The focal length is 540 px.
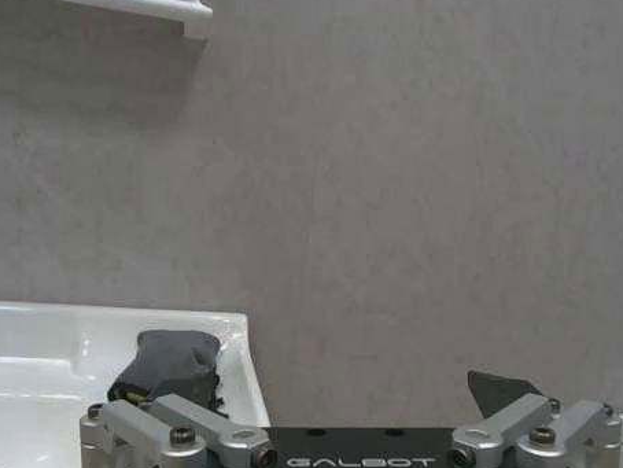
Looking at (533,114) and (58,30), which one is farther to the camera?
(533,114)

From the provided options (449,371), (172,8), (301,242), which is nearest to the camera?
(172,8)

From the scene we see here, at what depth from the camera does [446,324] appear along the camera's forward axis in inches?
33.16

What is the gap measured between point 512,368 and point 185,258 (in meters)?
0.56

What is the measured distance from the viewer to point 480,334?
2.815 ft

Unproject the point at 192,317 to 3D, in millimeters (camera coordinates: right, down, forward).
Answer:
(-163, 115, 730)

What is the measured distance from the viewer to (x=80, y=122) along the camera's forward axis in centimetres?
68.3

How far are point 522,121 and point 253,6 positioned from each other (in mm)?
429

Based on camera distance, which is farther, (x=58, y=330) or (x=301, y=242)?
(x=301, y=242)

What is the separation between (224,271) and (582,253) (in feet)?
1.91

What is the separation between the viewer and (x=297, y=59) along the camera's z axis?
73.2cm

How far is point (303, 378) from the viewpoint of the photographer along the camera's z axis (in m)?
0.81

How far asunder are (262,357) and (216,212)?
0.23 m

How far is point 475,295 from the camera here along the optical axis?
2.773 ft

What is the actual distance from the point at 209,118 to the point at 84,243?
23.2cm

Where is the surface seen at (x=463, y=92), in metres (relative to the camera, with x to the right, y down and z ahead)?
(0.221, -0.206, 0.791)

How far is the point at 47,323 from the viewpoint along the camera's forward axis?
681 mm

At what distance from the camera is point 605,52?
0.83 m

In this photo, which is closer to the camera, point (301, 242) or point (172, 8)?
point (172, 8)

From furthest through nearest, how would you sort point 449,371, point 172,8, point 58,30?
point 449,371 > point 58,30 > point 172,8

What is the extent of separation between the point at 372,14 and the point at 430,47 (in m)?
0.10

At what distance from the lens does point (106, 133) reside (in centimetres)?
69.2

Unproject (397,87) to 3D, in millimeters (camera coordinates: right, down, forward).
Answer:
(121, -207, 769)
